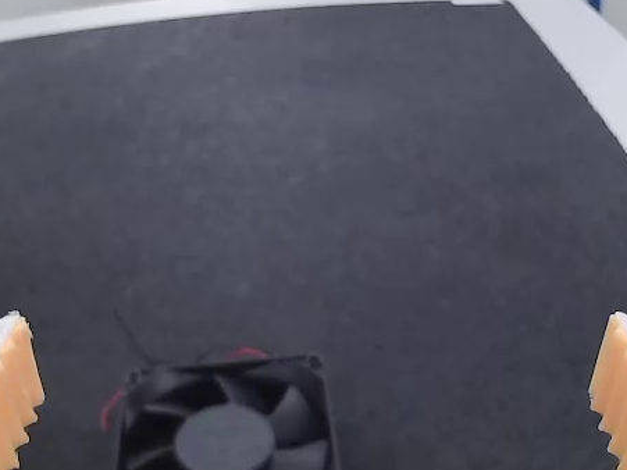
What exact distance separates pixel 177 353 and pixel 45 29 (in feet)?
2.44

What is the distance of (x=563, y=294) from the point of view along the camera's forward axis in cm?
42.0

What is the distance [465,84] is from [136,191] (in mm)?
321

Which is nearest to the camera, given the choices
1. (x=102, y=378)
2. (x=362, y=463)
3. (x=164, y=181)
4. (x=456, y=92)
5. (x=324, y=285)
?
(x=362, y=463)

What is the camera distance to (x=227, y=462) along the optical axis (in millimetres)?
296

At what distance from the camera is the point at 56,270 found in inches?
18.61

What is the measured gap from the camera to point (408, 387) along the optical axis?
1.209 feet

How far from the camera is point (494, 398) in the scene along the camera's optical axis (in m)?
0.36

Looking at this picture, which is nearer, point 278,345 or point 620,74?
point 278,345

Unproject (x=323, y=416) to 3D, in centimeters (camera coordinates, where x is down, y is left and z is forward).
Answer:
(7.8, -0.4, 32.2)

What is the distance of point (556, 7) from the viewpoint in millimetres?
915

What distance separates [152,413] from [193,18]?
2.363 feet

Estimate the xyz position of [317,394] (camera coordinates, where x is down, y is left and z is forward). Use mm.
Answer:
(70, -2, 330)

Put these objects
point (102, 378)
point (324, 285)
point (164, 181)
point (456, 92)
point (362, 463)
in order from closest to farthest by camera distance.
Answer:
point (362, 463) < point (102, 378) < point (324, 285) < point (164, 181) < point (456, 92)

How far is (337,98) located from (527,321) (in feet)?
1.12

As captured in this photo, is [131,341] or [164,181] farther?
[164,181]

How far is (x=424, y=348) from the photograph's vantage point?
0.39 m

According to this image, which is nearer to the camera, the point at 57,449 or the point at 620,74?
the point at 57,449

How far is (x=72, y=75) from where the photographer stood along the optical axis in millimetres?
797

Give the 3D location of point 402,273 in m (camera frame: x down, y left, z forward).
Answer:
(0.022, -0.052, 0.449)

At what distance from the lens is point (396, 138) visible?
602 mm

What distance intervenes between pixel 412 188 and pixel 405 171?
0.02 metres

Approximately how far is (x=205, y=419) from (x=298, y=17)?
683 millimetres
